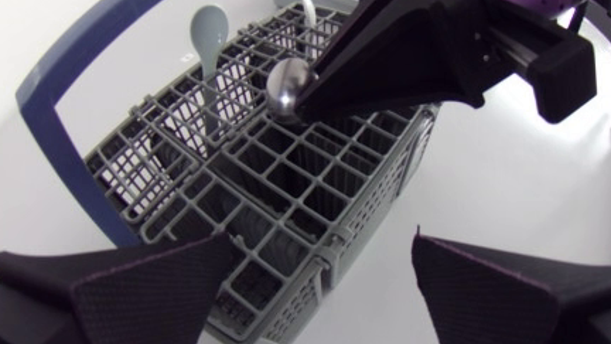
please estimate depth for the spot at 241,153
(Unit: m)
Estimated at 0.157 metres.
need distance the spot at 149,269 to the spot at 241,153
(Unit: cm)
10.0 centimetres or so.
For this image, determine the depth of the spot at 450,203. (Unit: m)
That's 0.265 metres.
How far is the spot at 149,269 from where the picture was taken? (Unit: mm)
62 millimetres, roughly.
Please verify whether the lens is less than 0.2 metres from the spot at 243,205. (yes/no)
Yes.
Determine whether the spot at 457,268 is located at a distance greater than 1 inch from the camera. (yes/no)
Yes.
